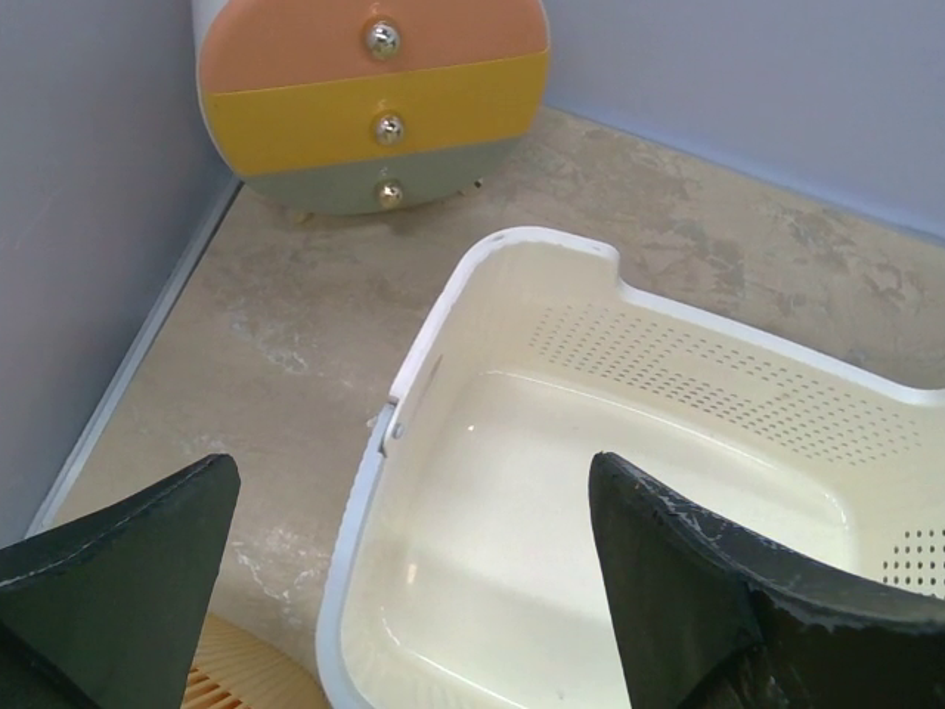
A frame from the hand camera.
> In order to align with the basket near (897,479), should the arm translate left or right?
right
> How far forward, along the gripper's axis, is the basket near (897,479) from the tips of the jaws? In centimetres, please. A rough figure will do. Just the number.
15
